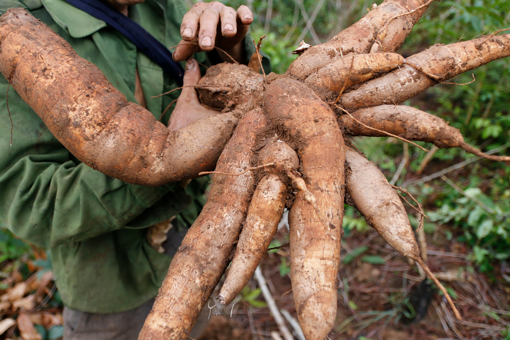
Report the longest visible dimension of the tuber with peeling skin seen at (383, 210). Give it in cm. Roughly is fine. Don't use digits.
eighteen centimetres

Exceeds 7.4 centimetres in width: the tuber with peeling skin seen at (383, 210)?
nope

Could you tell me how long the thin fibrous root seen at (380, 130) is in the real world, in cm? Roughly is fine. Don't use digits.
nine centimetres

